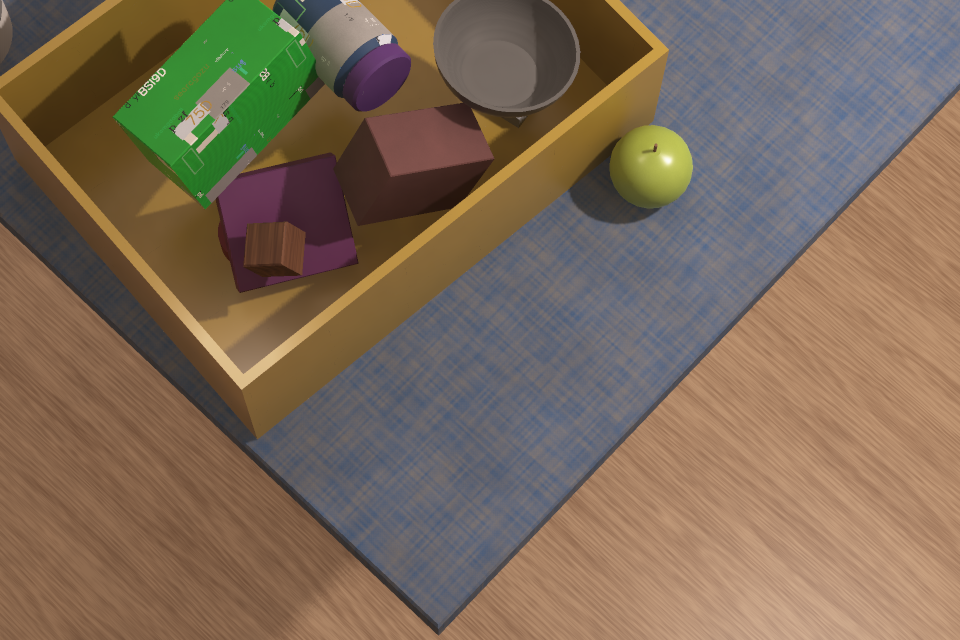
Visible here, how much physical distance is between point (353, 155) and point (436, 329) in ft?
0.498

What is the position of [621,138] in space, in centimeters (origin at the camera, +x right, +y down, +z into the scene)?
(10.8, -13.8, 152.4)

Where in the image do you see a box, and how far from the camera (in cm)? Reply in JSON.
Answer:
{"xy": [412, 163], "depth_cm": 142.6}

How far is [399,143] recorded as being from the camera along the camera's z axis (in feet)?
4.690

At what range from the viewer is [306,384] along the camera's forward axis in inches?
57.59

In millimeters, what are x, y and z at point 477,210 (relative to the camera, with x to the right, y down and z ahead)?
(-2, -79, 1433)

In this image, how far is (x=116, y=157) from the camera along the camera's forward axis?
1.554m

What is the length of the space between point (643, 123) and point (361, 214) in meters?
0.249

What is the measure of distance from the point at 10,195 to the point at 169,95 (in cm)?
20.7

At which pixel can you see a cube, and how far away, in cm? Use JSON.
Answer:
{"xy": [274, 249], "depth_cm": 144.0}

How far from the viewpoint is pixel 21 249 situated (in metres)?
2.527

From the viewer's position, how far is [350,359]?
149.2 cm

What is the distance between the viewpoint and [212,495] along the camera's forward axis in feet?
7.946

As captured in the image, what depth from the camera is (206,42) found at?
1.419 m

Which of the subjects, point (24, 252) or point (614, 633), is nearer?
point (614, 633)

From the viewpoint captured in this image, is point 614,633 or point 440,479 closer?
point 440,479

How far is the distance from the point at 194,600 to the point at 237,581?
5.5 centimetres

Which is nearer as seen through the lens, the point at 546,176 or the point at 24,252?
the point at 546,176

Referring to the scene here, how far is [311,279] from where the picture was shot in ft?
4.994
